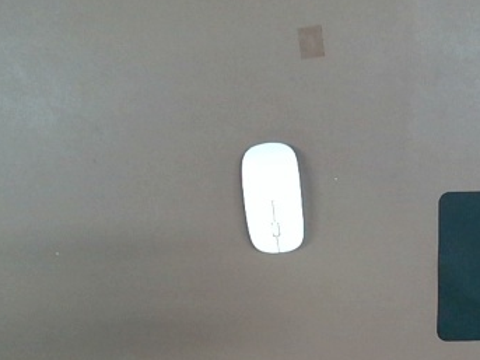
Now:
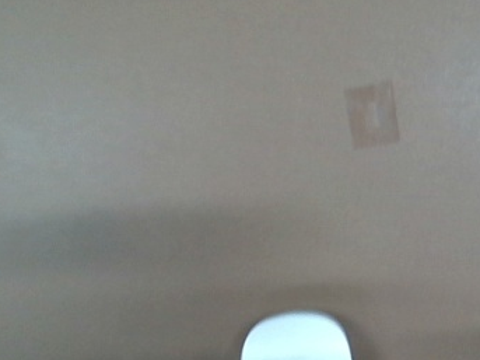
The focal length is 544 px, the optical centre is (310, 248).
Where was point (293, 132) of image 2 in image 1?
[271, 49]
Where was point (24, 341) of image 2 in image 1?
[125, 157]
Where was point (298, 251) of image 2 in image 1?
[272, 111]
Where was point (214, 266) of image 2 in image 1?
[229, 118]
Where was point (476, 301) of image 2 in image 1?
[362, 140]
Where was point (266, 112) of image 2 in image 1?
[258, 38]
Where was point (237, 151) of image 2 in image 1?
[242, 58]
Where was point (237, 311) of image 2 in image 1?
[240, 143]
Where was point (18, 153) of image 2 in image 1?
[128, 55]
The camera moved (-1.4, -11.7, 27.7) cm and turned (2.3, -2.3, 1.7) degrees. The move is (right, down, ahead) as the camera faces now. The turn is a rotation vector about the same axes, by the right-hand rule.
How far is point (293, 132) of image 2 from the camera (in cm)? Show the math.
Match in image 1: (271, 49)
Lens distortion: small
Without the rotation = (271, 49) rotated by (-2.3, 2.3, -1.7) degrees = (288, 75)
Parallax in y = 75 - 132 = -57 px
Pixels from centre = 75 - 248 = -173 px
Depth = (focal length * move down - pixels from centre * move ahead) / parallax = (544 * (-11.7) - (-173) * 27.7) / (-57) = (-6364.8 - (-4792.1)) / (-57) = -1572.7 / (-57) = 27.6 cm
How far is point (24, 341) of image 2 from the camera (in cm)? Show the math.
Match in image 1: (125, 157)
Lens distortion: small
Without the rotation = (125, 157) rotated by (-2.3, 2.3, -1.7) degrees = (148, 185)
Parallax in y = 185 - 341 = -156 px
Pixels from centre = 185 - 248 = -63 px
Depth = (focal length * move down - pixels from centre * move ahead) / parallax = (544 * (-11.7) - (-63) * 27.7) / (-156) = (-6364.8 - (-1745.1)) / (-156) = -4619.7 / (-156) = 29.6 cm
